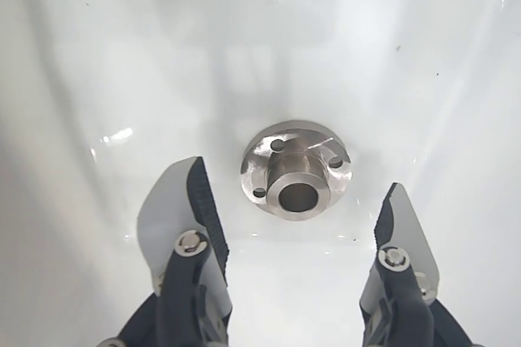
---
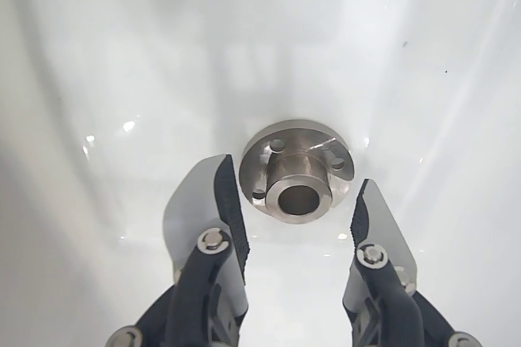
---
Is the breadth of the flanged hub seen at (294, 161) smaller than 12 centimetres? yes
